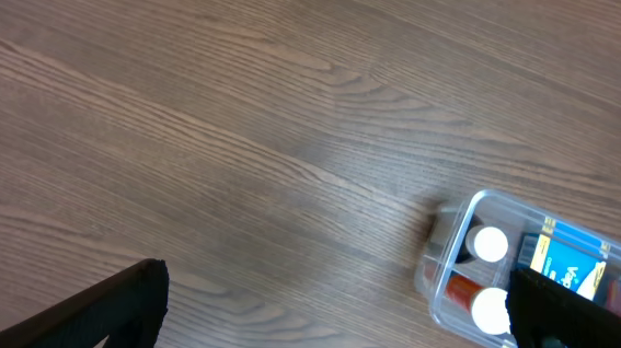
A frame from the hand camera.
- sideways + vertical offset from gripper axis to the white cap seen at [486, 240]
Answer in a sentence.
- You'd move 129 mm right and 127 mm down.
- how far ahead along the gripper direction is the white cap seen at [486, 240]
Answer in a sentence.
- I'd say 169 mm.
